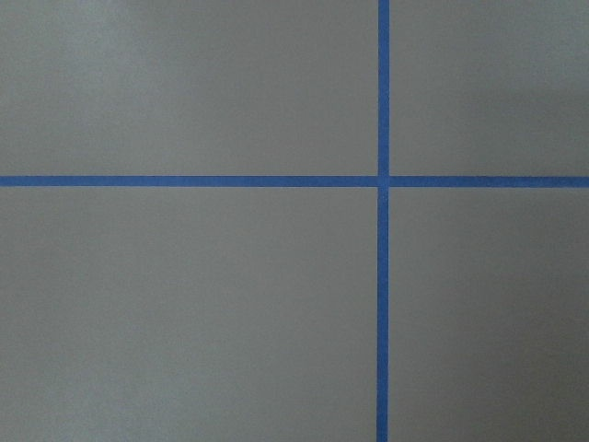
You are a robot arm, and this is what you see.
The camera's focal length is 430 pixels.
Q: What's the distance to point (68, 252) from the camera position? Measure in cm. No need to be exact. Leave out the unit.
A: 41
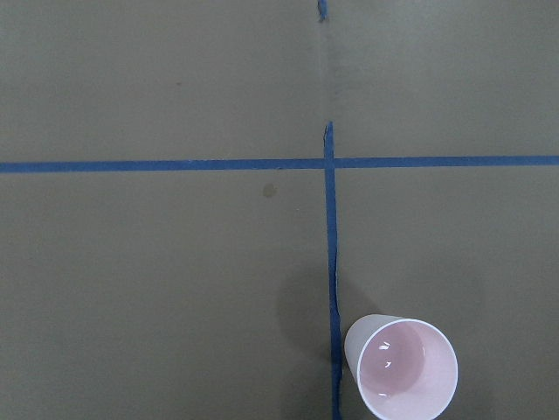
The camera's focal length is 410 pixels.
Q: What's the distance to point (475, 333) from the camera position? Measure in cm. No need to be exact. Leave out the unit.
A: 39
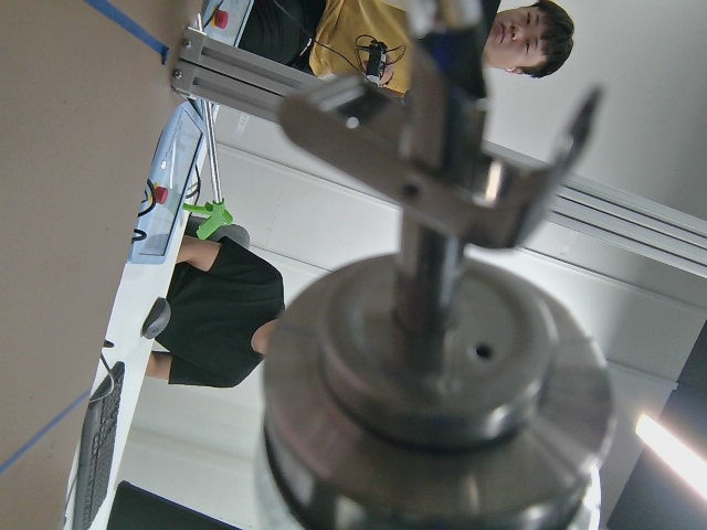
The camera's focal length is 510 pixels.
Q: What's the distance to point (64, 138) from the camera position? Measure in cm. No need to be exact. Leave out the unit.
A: 38
